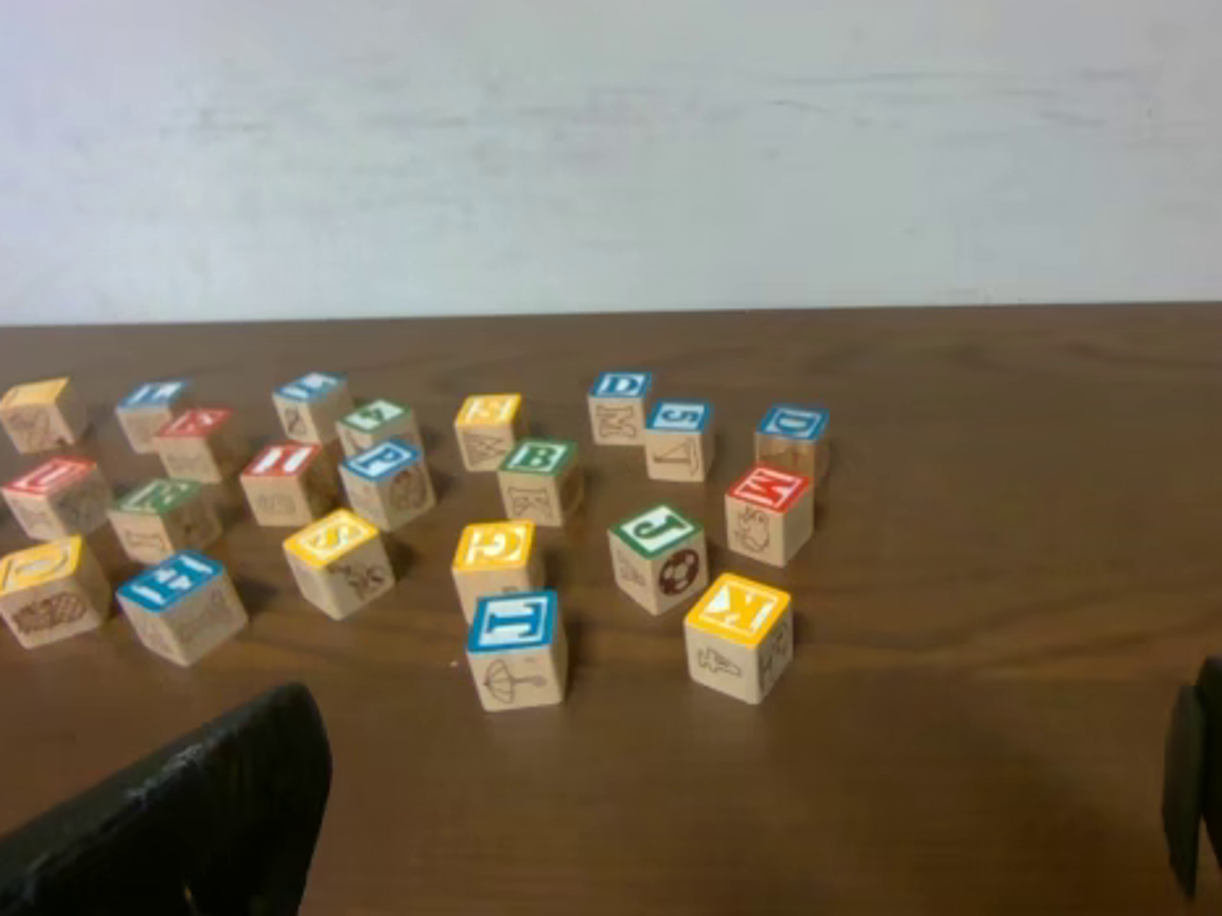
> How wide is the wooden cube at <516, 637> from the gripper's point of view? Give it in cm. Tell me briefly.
The wooden cube at <516, 637> measures 3.4 cm across.
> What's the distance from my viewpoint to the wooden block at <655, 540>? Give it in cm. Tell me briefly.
Measured from the camera, the wooden block at <655, 540> is 34.6 cm away.
